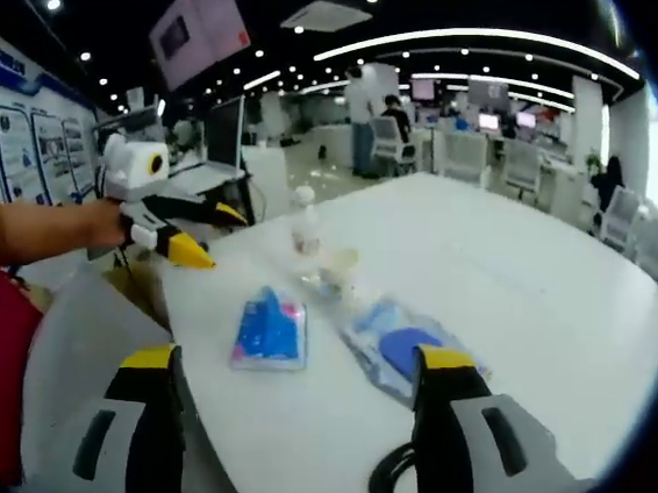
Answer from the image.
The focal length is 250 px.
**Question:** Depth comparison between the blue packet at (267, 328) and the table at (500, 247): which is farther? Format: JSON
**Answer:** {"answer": "table"}

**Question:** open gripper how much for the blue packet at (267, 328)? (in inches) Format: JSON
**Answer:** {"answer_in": 4.0}

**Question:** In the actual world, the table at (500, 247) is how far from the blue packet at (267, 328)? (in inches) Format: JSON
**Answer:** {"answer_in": 23.2}

